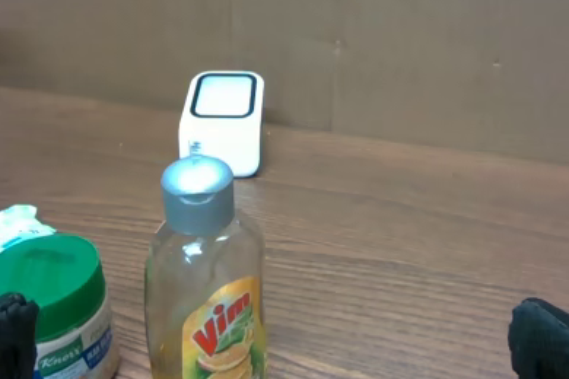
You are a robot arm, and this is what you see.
Q1. Listing them left to right as the camera sees them, which should I name first, the bottle at (206,331) or the jar?
A1. the jar

Q2. Suppose the jar got nudged directly away from the bottle at (206,331). Would it move to the right or left in the image?
A2. left

Q3. In a top-to-bottom list of what's in the photo, would the jar be placed ahead of the bottle at (206,331)?
A3. yes

Q4. Suppose the image is mirrored top-to-bottom; is the bottle at (206,331) then positioned higher in it than the jar?
A4. yes

